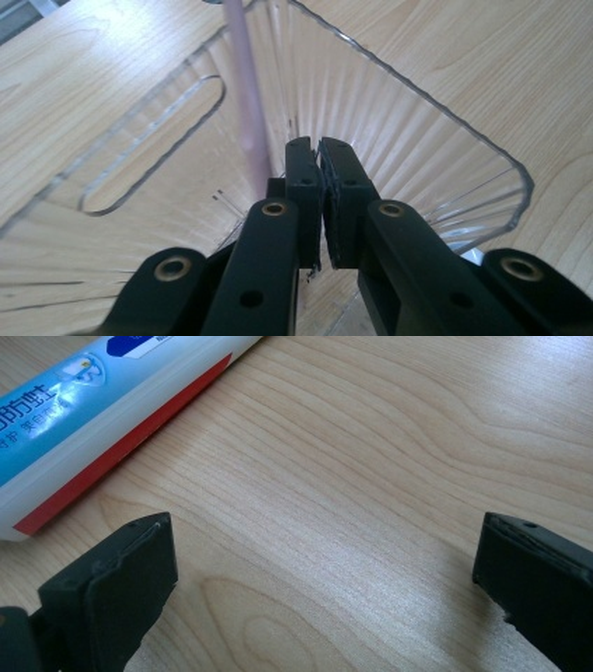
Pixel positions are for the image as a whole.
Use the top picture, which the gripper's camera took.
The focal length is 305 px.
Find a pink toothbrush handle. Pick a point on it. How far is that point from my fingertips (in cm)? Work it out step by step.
Where the fingertips would meet: pixel (323, 173), depth ≈ 11.2 cm
Pink toothbrush handle: pixel (248, 91), depth ≈ 21.3 cm
Ahead = object depth - fingertip depth = 21.3 - 11.2 = 10.1 cm
Right of the fingertips ≈ -4.4 cm
Down from the fingertips ≈ -5.6 cm
Straight-line distance = sqrt(ahead^2 + right^2 + down^2) = sqrt(10.1^2 + (-4.4)^2 + (-5.6)^2) = 12.4 cm
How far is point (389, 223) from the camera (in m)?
0.07
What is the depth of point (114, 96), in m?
0.22
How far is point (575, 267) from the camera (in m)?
0.16
